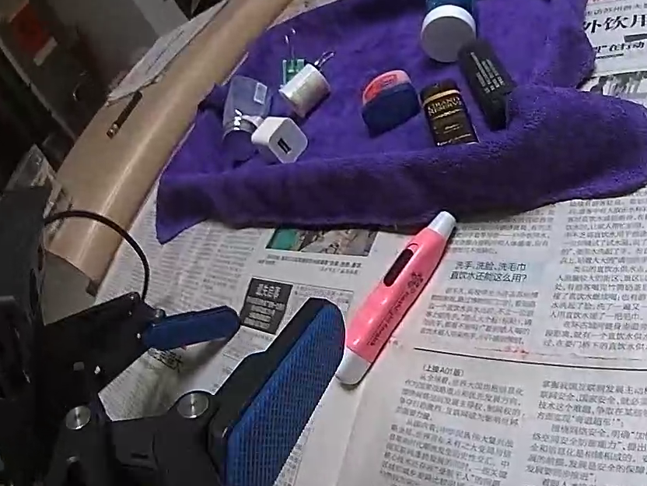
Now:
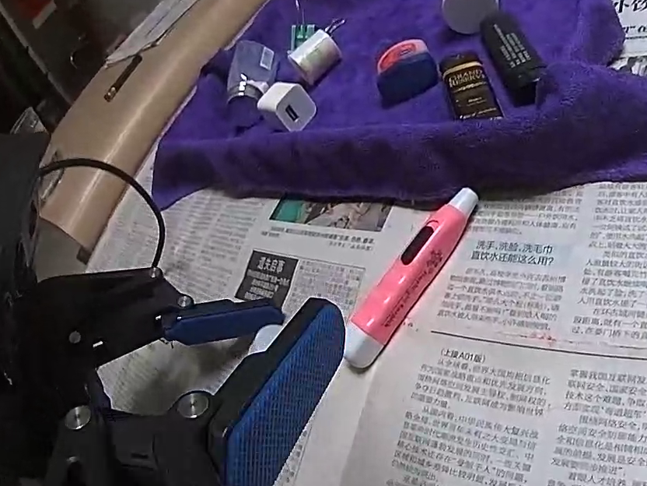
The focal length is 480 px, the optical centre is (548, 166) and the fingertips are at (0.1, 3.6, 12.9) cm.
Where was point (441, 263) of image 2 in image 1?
[422, 284]
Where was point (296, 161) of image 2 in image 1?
[287, 192]
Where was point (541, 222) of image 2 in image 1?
[515, 241]
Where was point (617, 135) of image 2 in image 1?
[583, 155]
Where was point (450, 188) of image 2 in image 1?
[429, 213]
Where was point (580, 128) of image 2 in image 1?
[546, 151]
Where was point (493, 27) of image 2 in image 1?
[470, 55]
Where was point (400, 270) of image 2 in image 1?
[383, 291]
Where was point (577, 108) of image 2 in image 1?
[542, 131]
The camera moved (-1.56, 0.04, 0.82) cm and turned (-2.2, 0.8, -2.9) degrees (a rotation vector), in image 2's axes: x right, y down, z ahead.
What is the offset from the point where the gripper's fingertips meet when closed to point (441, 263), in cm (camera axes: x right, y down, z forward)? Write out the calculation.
Match in image 1: (422, 284)
Lens distortion: too large to triangulate
Depth: about 19.4 cm
Right of the camera: about -4.5 cm
Down from the camera: about 4.0 cm
From the fingertips = (right, down, depth) - fingertips = (-4.5, 4.0, 19.4) - (0.1, 3.6, 12.9) = (-4.6, 0.4, 6.5) cm
Would closing now pinch that exact spot? no
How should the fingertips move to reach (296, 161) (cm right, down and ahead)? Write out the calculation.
Match in image 1: (287, 192)
Lens distortion: too large to triangulate
Depth: about 22.8 cm
Right of the camera: about -13.2 cm
Down from the camera: about -0.3 cm
From the fingertips = (right, down, depth) - fingertips = (-13.2, -0.3, 22.8) - (0.1, 3.6, 12.9) = (-13.3, -3.9, 9.9) cm
Would closing now pinch that exact spot? no
